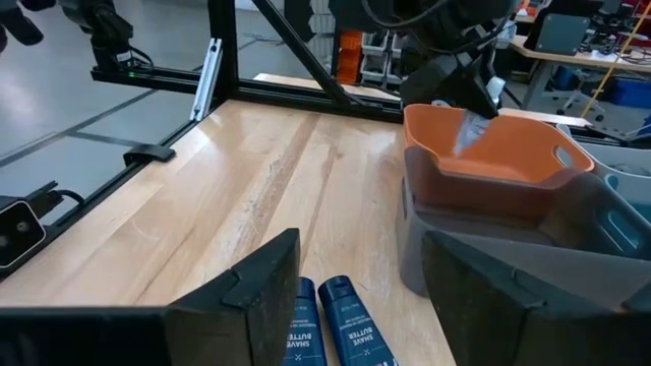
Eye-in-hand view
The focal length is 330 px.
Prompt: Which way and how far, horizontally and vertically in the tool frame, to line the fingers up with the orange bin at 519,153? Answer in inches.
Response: It's 10.3 in right and 2.6 in down in the gripper's frame.

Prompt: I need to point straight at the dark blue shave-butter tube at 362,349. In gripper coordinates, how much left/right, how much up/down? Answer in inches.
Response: You'd move 0.5 in right and 5.1 in down.

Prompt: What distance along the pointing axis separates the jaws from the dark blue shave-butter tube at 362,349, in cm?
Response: 7.5 cm along the approach axis.

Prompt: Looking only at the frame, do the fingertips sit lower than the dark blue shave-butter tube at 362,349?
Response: No.

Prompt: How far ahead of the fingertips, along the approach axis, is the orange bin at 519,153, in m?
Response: About 0.355 m, forward only.

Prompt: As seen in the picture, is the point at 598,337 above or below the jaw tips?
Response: In the picture, the point at 598,337 is below the jaw tips.

